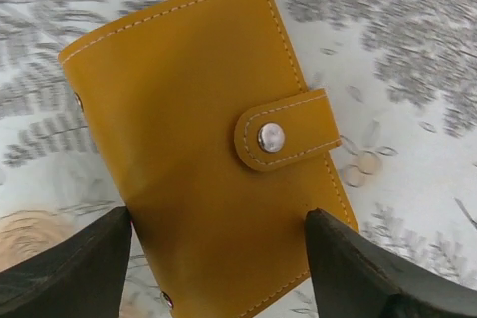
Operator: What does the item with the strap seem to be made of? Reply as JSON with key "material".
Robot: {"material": "leather or imitation leather"}
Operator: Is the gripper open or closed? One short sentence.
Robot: The gripper is open, with its two fingers spread apart.
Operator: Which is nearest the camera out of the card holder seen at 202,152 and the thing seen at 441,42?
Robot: the card holder
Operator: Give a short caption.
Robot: Mustard wallet below gripper fingers
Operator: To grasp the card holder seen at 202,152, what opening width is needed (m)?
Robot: 0.076 m
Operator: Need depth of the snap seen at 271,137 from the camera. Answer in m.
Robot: 0.138 m
